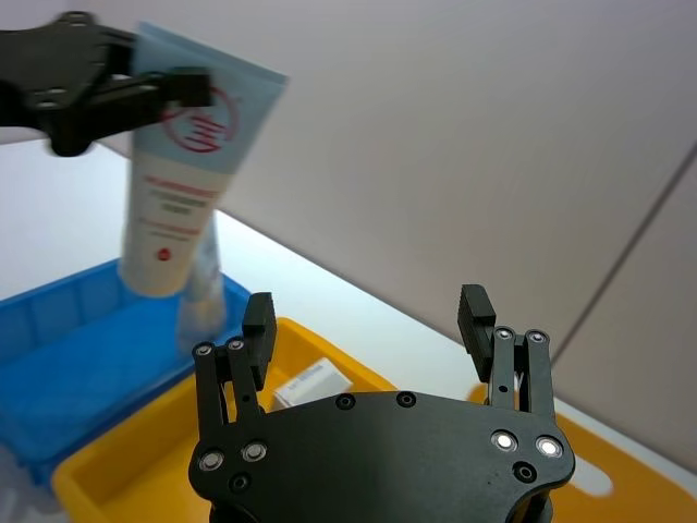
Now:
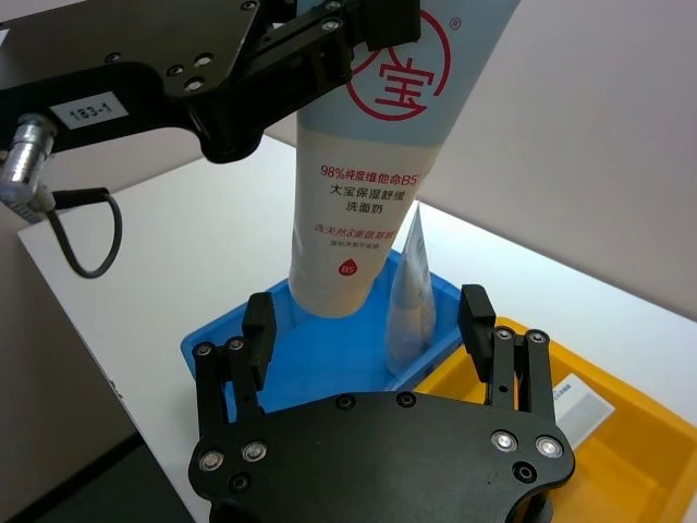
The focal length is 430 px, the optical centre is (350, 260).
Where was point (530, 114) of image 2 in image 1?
[331, 154]
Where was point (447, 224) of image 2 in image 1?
[259, 241]
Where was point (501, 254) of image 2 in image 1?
[302, 270]
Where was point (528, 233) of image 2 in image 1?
[327, 255]
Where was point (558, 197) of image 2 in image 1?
[349, 226]
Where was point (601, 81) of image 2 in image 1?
[380, 137]
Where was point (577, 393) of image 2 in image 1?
[326, 372]
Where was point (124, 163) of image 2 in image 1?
out of view
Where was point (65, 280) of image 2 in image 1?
out of view
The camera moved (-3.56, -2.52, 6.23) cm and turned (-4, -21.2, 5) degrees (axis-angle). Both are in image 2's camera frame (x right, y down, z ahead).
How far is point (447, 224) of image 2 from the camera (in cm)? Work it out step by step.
Same point in image 1: (259, 241)
Lens distortion: small
With the camera's turn undone = (259, 241) rotated by (4, 21.2, -5) degrees = (417, 212)
Shift in x = 417 - 447 = -30 px
Pixels from centre = 417 - 350 = 67 px
Depth = (focal length * move right - pixels from centre * move ahead) / shift = (430 * (-3.56) - 67 * 6.23) / (-30) = (-1530.8 - 417.41) / (-30) = -1948.21 / (-30) = 64.9 cm
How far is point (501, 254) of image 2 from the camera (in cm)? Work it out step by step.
Same point in image 1: (302, 270)
Lens distortion: small
With the camera's turn undone = (302, 270) rotated by (4, 21.2, -5) degrees = (463, 237)
Shift in x = 463 - 501 = -38 px
Pixels from centre = 463 - 350 = 113 px
Depth = (focal length * move right - pixels from centre * move ahead) / shift = (430 * (-3.56) - 113 * 6.23) / (-38) = (-1530.8 - 703.99) / (-38) = -2234.79 / (-38) = 58.8 cm
